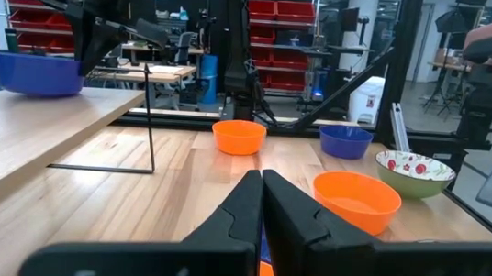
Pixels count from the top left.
(1) what in-plane offset gets the end effector aligned with the orange bowl seen at [355, 195] in the wrist cam view
Round it. Answer in a sentence.
Solution: You'd go 7 inches right and 8 inches down.
(2) After going 30 inches forward, am I still short of the orange bowl seen at [355, 195]?
Solution: no
(3) Give me the side offset to the blue bowl seen at [33, 75], measured from the fingertips. Round it. Tell me briefly.
Solution: Around 11 inches left.
(4) What is the remaining forward travel for the fingers to reach the blue bowl seen at [33, 75]? Round it. Tell me briefly.
Solution: 11 inches or so.
